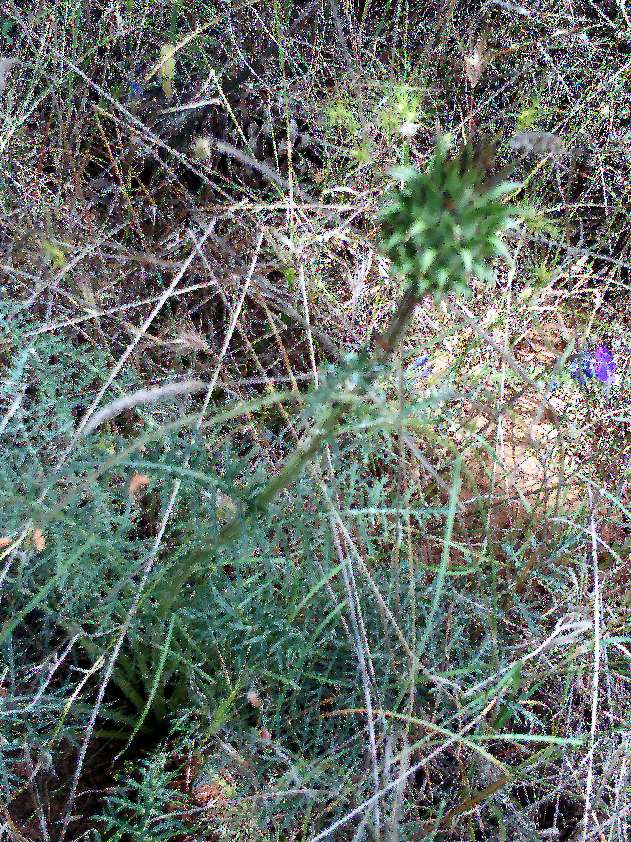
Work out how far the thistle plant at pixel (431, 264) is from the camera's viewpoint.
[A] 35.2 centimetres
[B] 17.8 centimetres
A
